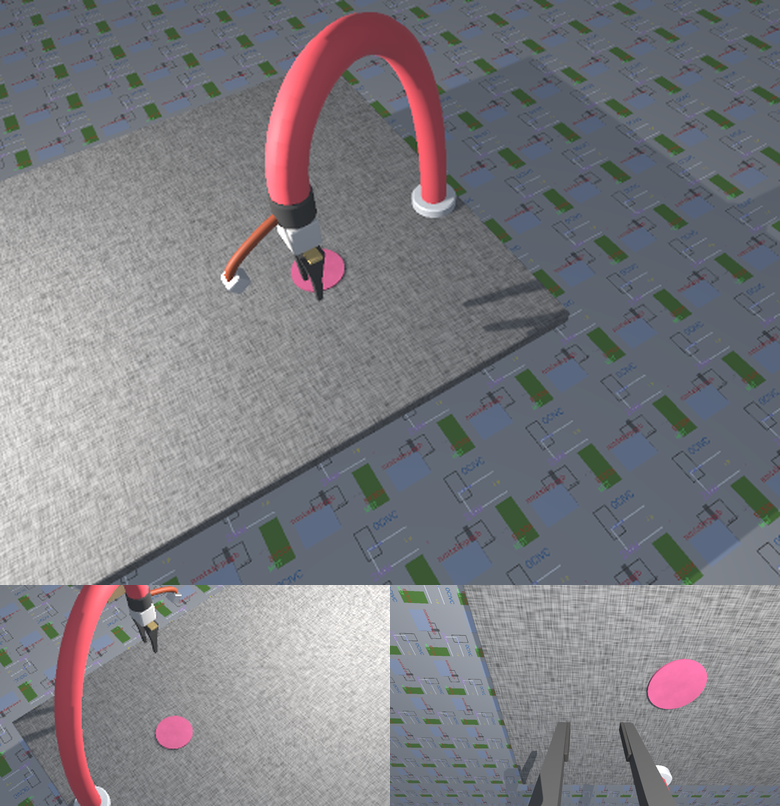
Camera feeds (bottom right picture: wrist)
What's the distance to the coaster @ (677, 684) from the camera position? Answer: 310 millimetres
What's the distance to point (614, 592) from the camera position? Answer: 233 millimetres
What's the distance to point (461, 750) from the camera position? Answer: 1517 millimetres
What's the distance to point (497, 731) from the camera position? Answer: 1398 millimetres
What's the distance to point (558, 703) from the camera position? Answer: 335 millimetres
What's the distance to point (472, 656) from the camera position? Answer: 1042 millimetres
